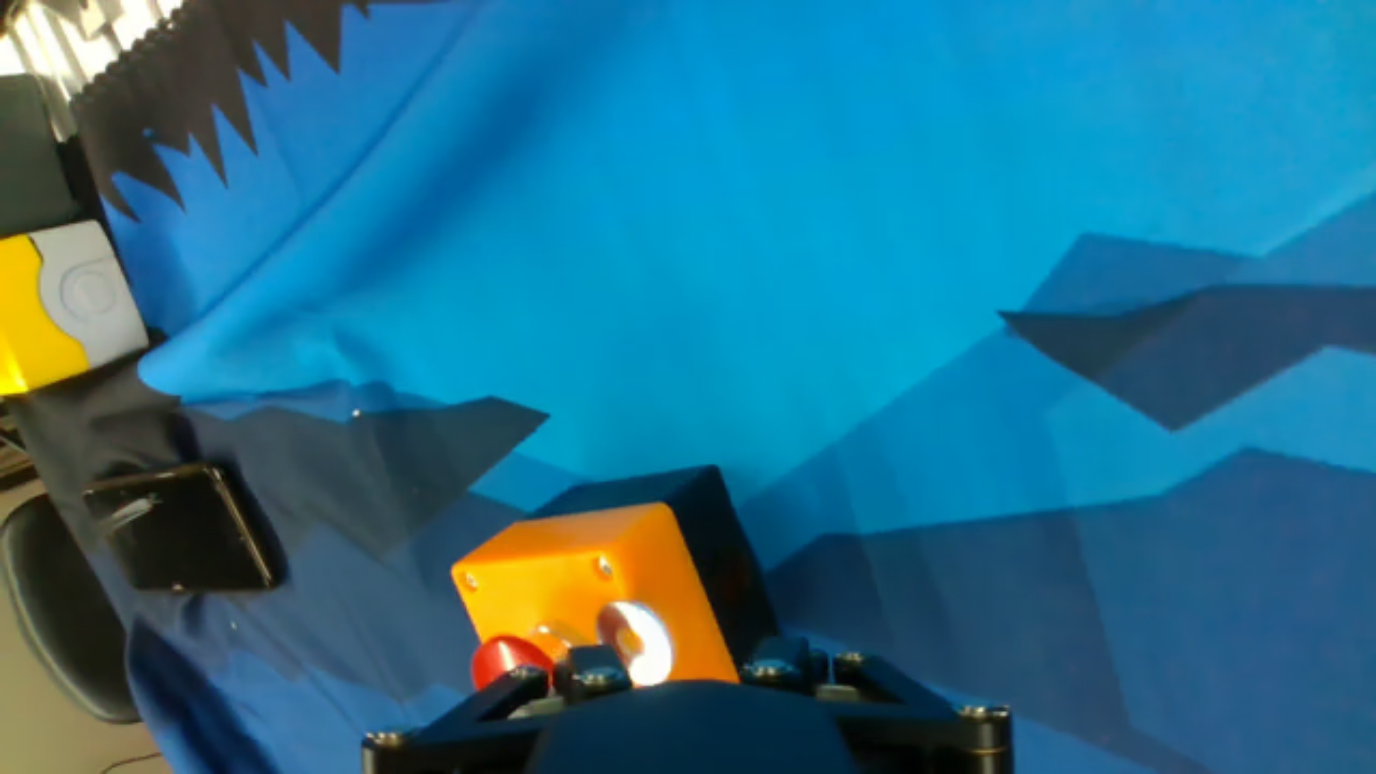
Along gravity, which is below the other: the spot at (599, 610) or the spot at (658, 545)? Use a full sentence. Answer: Of the spot at (599, 610) and the spot at (658, 545), the spot at (658, 545) is lower.
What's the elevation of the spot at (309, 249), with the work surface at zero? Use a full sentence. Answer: Measured up from the work surface, the spot at (309, 249) is at 22 mm.
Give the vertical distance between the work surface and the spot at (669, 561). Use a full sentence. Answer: Measured up from the work surface, the spot at (669, 561) is at 42 mm.
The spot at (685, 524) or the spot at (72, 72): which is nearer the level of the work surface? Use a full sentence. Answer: Of the spot at (685, 524) and the spot at (72, 72), the spot at (72, 72) is lower.
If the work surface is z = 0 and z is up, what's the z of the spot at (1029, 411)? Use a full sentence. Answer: Measured up from the work surface, the spot at (1029, 411) is at 0 mm.
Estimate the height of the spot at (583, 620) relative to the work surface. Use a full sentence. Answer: Measured up from the work surface, the spot at (583, 620) is at 64 mm.
